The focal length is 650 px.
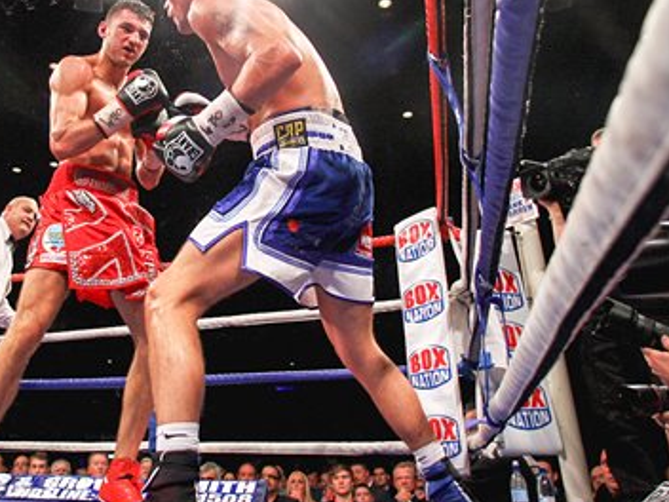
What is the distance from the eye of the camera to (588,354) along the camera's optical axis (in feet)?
9.26

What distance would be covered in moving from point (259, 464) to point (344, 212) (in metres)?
9.14

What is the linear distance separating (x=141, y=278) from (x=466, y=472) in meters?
1.37

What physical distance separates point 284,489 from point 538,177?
4.94m

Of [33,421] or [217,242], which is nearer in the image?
[217,242]

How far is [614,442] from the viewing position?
2666mm

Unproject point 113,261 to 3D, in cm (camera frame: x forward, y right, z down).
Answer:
(211, -73, 3)

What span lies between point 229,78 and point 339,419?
9.54 m

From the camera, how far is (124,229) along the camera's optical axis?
214 cm

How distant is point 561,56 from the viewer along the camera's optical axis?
7.31 meters

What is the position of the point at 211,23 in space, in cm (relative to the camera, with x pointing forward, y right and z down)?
(161, -31, -58)

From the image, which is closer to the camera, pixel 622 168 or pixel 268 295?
pixel 622 168

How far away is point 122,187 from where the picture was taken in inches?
88.1

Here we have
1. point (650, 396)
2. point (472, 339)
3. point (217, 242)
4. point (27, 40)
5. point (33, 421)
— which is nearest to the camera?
point (217, 242)

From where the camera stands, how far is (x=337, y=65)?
25.4 feet

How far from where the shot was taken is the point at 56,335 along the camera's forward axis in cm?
295

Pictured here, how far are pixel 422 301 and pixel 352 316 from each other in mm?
969

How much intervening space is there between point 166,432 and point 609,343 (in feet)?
6.72

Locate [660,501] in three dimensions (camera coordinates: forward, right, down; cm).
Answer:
(164, 78, 60)

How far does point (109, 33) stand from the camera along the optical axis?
238 cm

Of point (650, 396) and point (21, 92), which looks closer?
point (650, 396)

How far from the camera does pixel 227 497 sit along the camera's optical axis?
3.08 meters

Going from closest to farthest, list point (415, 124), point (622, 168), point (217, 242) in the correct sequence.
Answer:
point (622, 168)
point (217, 242)
point (415, 124)
